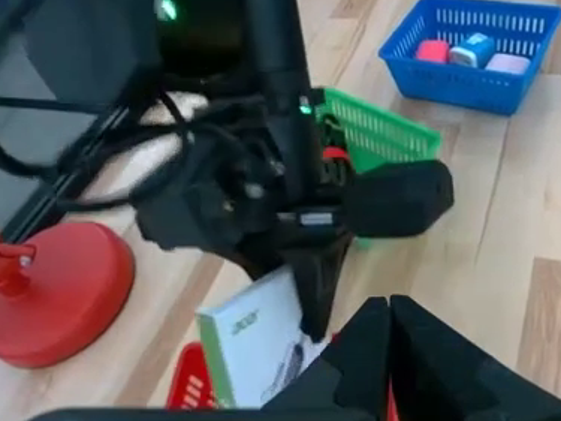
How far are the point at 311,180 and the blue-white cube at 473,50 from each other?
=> about 0.331 m
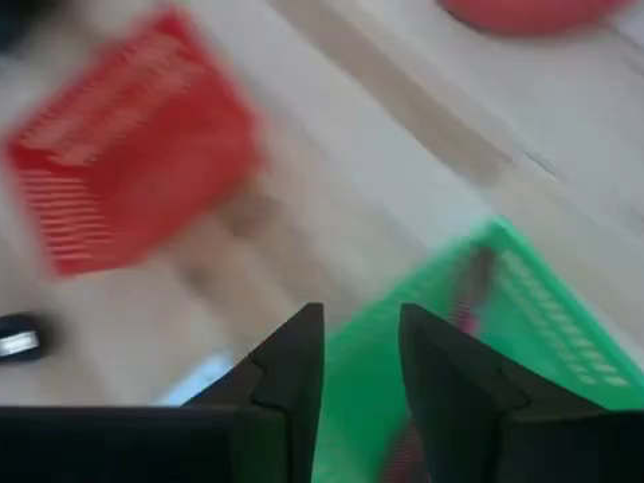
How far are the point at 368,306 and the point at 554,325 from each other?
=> about 0.103 m
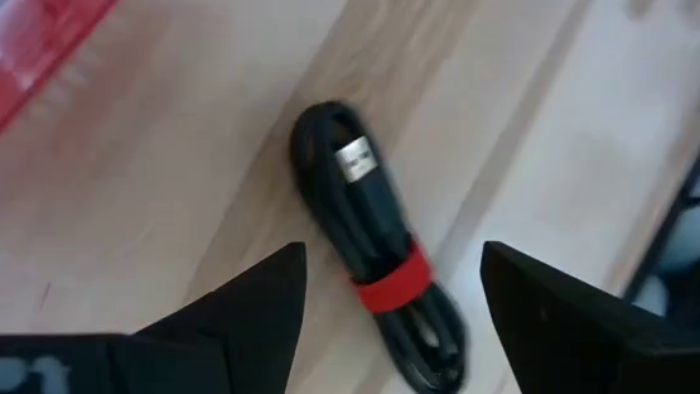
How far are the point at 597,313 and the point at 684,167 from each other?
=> about 0.256 m
